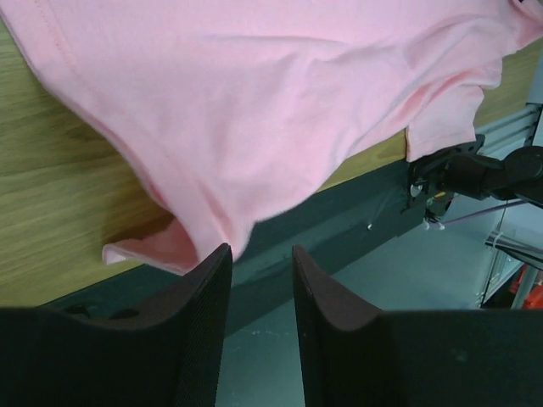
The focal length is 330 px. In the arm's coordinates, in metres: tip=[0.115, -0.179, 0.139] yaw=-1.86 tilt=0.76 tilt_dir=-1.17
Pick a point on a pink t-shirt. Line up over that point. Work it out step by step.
Pink t-shirt: pixel (234, 102)
Going straight down, the gripper lands at: (163, 173)
Error right in the picture: about 0.068 m
Error up in the picture: about 0.043 m
Picture right, in the arm's axes = (cos(yaw), sin(yaw)) = (cos(-1.86), sin(-1.86)) = (-0.285, -0.958)
Picture up, in the arm's axes = (-sin(yaw), cos(yaw)) = (0.958, -0.285)
Move = error right * picture right + error up * picture up = 0.068 * (-0.285, -0.958) + 0.043 * (0.958, -0.285) = (0.022, -0.077) m
Goal = tip + move = (0.115, -0.179) + (0.022, -0.077) = (0.137, -0.256) m
Length of the move = sqrt(0.022^2 + (-0.077)^2) = 0.080 m
Lined up to begin with (within 0.02 m)? 0.080 >= 0.02, so no
